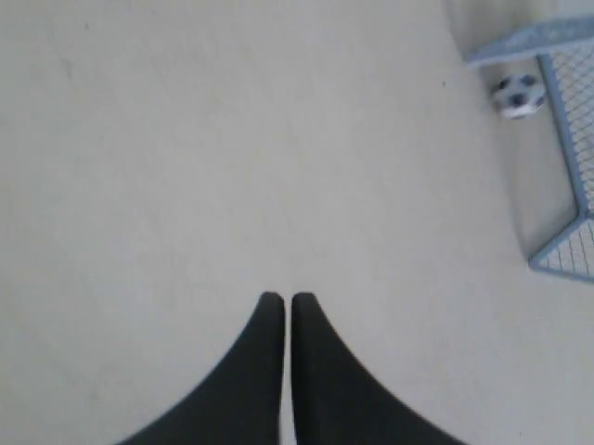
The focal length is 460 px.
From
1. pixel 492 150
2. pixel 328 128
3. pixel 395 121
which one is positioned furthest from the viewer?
pixel 492 150

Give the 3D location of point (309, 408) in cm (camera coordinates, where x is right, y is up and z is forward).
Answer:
(0.2, -3.3, 7.3)

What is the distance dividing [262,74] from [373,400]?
0.237 metres

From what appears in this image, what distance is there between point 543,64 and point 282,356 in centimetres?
40.5

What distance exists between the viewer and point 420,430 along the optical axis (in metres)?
0.062

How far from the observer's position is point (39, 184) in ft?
0.745

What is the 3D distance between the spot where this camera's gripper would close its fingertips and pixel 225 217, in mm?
160

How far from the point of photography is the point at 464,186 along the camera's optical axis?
366 mm

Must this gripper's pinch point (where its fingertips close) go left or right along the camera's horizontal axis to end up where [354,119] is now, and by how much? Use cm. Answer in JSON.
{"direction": "right", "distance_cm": 4.0}

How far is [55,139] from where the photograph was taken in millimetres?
229

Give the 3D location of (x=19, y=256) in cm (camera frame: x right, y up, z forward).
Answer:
(-13.5, -2.6, 22.5)

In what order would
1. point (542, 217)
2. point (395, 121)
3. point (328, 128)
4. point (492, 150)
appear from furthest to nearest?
1. point (542, 217)
2. point (492, 150)
3. point (395, 121)
4. point (328, 128)

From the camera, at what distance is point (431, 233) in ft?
1.156

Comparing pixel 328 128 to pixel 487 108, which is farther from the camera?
pixel 487 108

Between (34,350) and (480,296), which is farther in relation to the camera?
(480,296)

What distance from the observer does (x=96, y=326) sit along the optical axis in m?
0.244

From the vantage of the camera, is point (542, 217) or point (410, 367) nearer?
point (410, 367)

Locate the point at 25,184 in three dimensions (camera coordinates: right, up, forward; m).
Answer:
(-0.131, 0.009, 0.224)

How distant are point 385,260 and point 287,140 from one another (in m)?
0.116

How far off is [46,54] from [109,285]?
4.74 inches

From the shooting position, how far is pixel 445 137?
0.353m

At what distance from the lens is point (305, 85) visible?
0.293m

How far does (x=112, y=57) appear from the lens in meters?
0.239

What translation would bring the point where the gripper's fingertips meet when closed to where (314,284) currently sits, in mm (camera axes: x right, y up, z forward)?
(13, -22, 186)

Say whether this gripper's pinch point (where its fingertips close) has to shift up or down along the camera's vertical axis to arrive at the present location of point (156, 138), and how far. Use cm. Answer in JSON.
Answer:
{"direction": "up", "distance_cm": 6.8}

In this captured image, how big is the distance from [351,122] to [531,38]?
14.9 centimetres

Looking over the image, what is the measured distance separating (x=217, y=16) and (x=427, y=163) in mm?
183
